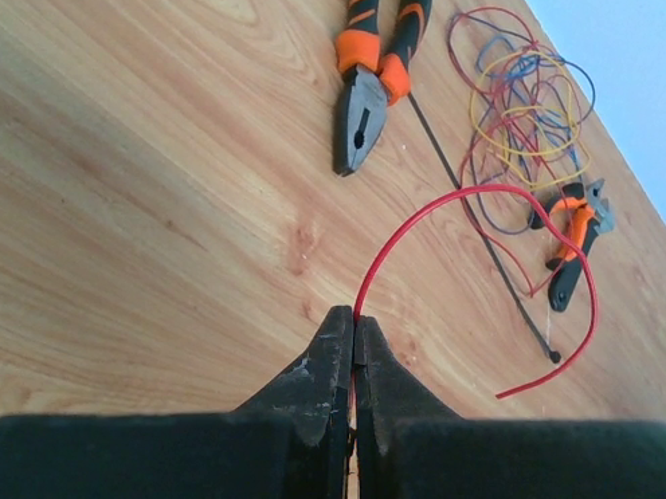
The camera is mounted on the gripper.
Of the point at (x=414, y=322) and the point at (x=527, y=12), is the latter farther from the camera? Format: JSON
Answer:
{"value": true}
For this image, determine the depth of the point at (x=400, y=167). Measure in mm. Roughly is fine. Format: JSON
Answer:
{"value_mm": 333}
What's the range from the camera to the point at (x=91, y=301)? Measure in mm. Roughly is fine. Format: JSON
Answer:
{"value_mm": 192}
Need to know the nearer one: the point at (x=345, y=38) or the point at (x=547, y=234). Format: JSON
Answer:
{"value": "point at (x=345, y=38)"}
how far away is the point at (x=106, y=427) from the camera in this shot
Measure in mm. Roughly is fine. Format: JSON
Answer:
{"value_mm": 35}
